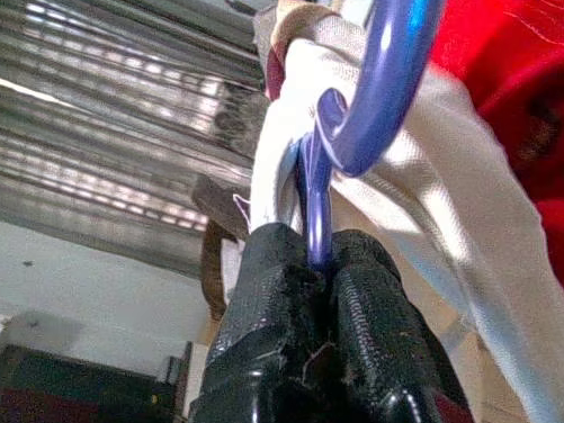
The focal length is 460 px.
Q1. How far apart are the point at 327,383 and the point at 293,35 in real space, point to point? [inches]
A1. I get 5.4 in.

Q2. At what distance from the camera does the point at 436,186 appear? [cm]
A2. Maybe 11.1 cm.

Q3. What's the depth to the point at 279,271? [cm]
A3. That's 7.3 cm.

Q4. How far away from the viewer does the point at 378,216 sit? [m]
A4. That's 0.116 m.

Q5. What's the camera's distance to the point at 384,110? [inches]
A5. It's roughly 2.2 in from the lens.

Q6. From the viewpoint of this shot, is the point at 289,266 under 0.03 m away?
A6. no

